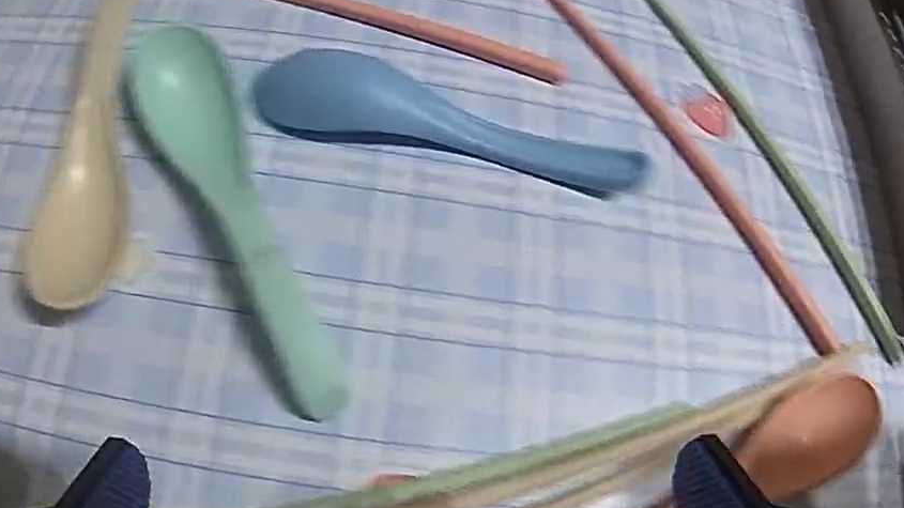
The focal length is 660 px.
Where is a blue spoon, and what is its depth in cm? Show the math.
Location: (326, 96)
Endpoints: (257, 81), (645, 156)
Apparent size = √((645 - 257)² + (156 - 81)²) = 395 px
True size ≈ 14.5 cm
Depth = focal length · true size / apparent size = 660 · 14.5 / 395 = 24.2 cm
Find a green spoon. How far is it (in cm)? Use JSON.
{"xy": [178, 77], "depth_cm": 21.7}
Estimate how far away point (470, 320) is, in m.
0.213
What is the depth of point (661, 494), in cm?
19.6
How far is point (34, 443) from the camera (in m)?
0.177
